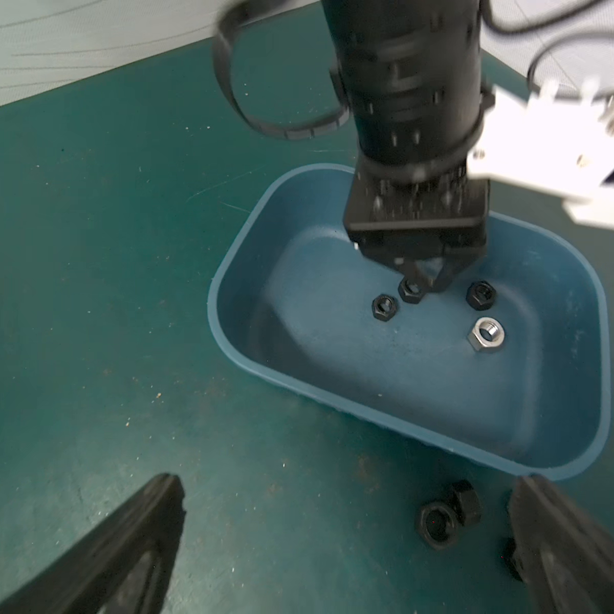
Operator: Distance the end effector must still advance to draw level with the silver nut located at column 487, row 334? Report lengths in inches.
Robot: roughly 7.0 inches
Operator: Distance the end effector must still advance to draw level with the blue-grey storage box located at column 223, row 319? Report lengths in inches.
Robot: roughly 5.2 inches
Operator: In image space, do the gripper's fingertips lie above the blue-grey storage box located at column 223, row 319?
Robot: no
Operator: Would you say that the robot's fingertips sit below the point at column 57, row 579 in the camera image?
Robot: no
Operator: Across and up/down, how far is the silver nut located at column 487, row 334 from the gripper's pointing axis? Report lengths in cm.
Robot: right 11.8 centimeters; down 6.1 centimeters
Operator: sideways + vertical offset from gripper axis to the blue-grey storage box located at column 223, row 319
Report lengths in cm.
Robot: left 7.7 centimeters; down 2.2 centimeters
